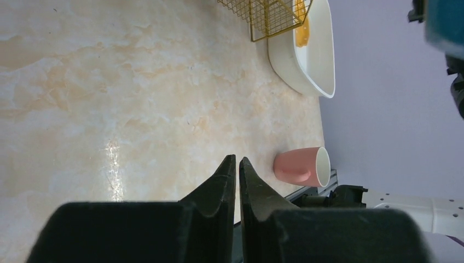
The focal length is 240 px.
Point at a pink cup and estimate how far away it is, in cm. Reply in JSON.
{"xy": [302, 164], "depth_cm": 46.8}
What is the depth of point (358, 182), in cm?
81.2
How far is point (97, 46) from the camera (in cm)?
26.5
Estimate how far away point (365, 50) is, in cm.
77.8
